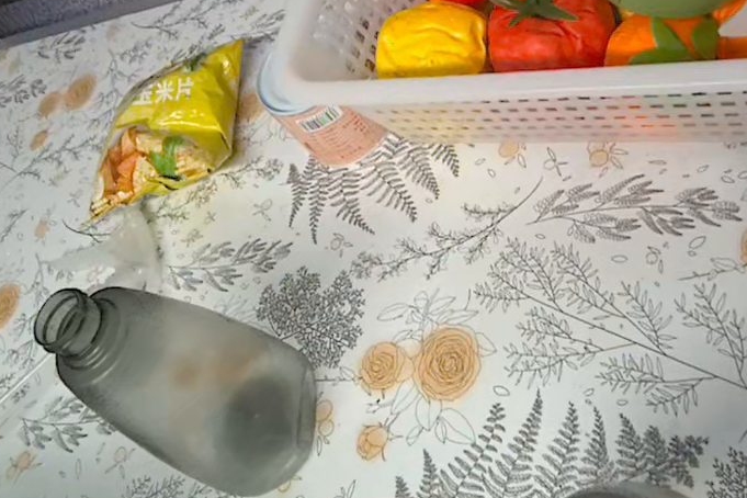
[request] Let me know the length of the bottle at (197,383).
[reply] I'd guess 0.156 meters.
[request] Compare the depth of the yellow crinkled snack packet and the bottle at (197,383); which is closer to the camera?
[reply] The bottle sits closer.
